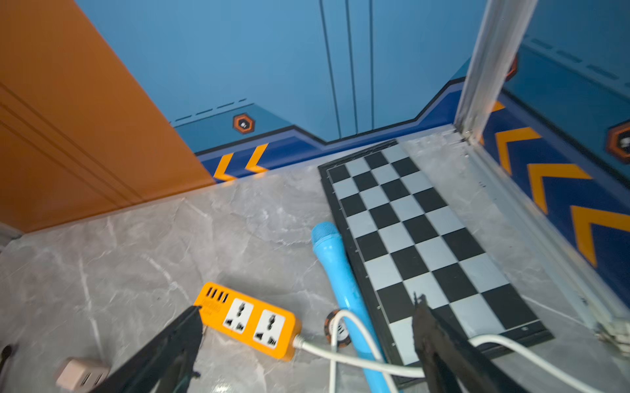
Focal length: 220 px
Looking at this image, is the blue microphone at (332, 259) to the left of the gripper? Return JSON.
Answer:
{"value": false}
Image-space vertical direction needed to move the blue microphone at (332, 259) onto the orange power strip at (252, 324): up or down? Return JSON.
Answer:
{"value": "down"}
hey, in this photo is the orange power strip at (252, 324) on the left or right side of the chessboard at (409, 217)? Return JSON.
Answer:
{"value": "left"}
Which way does the orange power strip at (252, 324) have to go in the picture to reach the chessboard at (409, 217)? Up or down? Return JSON.
Answer:
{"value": "up"}
